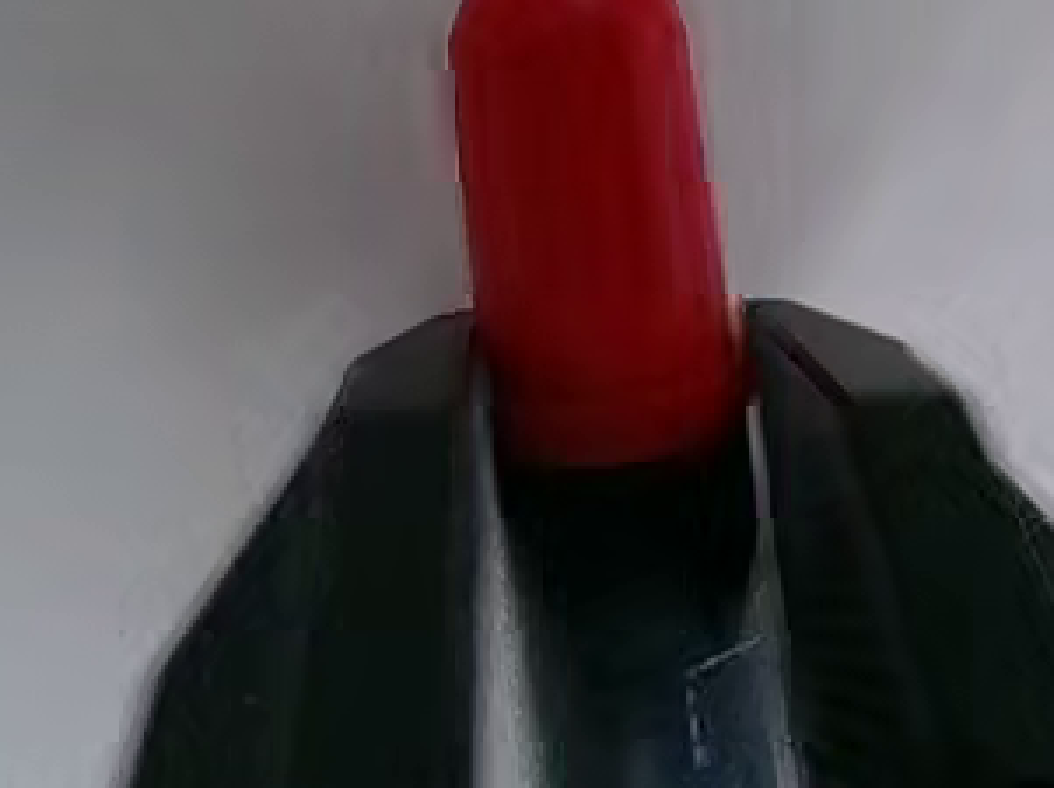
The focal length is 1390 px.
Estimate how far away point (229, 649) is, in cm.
6.6
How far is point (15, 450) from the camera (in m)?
0.098
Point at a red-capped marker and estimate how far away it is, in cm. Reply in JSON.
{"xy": [586, 190], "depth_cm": 8.7}
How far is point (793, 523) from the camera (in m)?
0.079
